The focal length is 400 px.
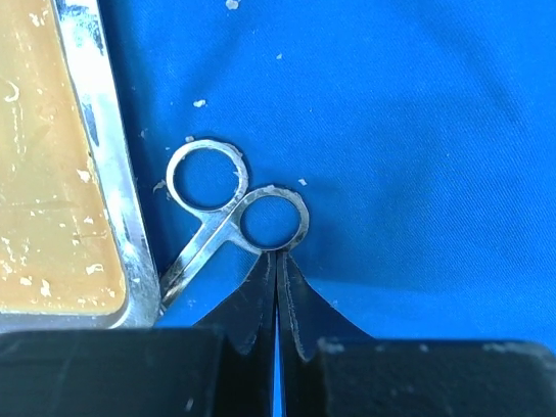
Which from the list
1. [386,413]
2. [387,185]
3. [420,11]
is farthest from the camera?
[387,185]

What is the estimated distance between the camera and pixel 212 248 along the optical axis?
14.6 centimetres

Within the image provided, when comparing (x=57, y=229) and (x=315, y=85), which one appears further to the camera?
(x=57, y=229)

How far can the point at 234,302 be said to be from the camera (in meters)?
0.10

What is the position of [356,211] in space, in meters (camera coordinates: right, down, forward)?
(0.026, 0.001, 0.135)

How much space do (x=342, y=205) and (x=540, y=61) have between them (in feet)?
0.23

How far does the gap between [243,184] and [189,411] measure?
106mm

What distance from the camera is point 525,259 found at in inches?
5.38

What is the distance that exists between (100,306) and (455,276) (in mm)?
136

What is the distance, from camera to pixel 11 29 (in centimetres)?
11.8

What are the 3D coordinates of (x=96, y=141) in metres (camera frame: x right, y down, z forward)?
(-0.055, -0.020, 0.122)

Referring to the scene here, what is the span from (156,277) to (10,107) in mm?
73

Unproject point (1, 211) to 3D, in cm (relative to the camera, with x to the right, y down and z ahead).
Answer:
(-10.1, 0.1, 14.6)

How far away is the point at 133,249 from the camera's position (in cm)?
13.8

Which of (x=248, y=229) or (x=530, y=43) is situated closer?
(x=530, y=43)

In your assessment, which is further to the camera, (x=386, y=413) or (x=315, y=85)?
(x=315, y=85)

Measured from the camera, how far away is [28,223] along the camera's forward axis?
0.481ft

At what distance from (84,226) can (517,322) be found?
16.3 centimetres

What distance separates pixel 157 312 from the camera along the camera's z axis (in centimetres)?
14.9

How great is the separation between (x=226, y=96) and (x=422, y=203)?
0.236ft

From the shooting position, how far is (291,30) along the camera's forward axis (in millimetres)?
114

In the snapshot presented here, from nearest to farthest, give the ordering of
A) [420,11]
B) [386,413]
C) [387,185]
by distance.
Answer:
[386,413], [420,11], [387,185]

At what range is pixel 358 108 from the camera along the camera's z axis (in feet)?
0.40
